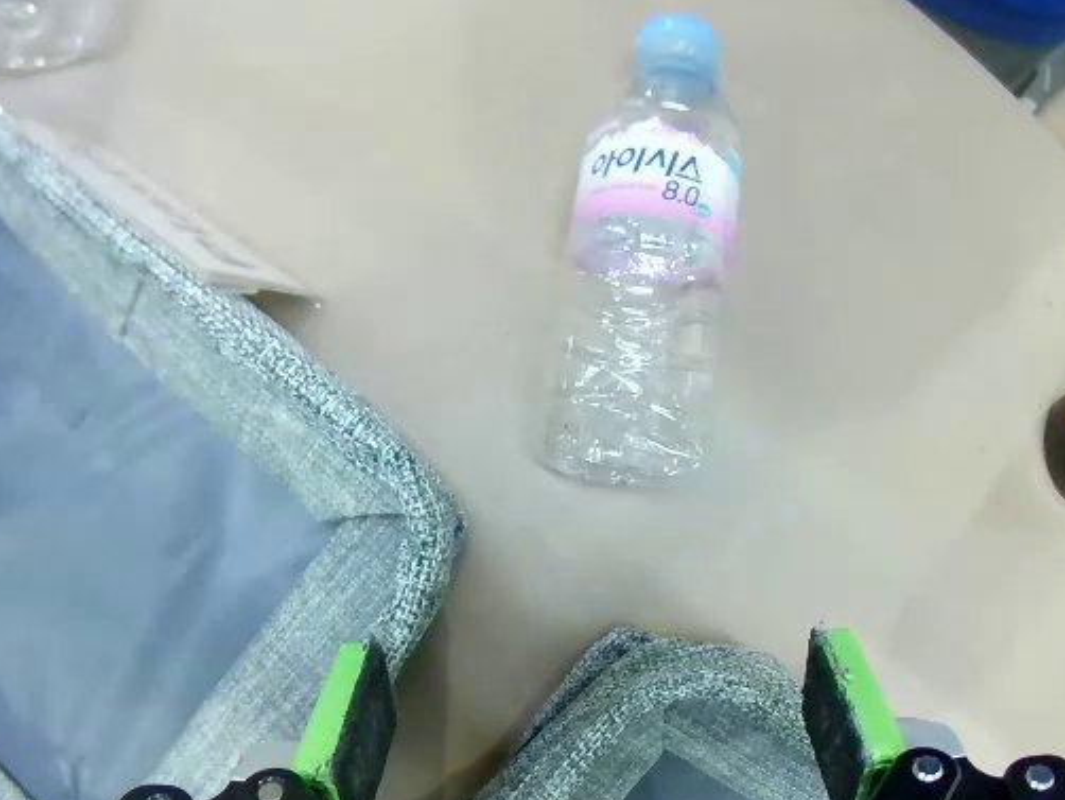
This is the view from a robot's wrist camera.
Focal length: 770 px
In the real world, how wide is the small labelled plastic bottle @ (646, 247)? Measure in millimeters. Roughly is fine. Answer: Looks like 52 millimetres.
